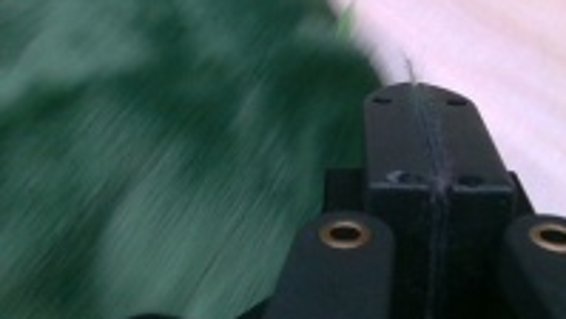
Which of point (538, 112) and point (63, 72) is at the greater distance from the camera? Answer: point (538, 112)
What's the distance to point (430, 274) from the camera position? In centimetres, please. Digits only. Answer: 7.8
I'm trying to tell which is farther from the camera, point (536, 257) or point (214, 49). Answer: point (214, 49)
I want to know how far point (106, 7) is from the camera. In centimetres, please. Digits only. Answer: 15.7
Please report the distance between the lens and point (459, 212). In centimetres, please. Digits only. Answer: 7.5
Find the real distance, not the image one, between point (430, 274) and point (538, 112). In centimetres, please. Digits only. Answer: 13.0
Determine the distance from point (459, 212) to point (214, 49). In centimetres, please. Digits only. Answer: 8.3
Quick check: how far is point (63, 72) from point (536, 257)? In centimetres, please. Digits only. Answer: 11.0
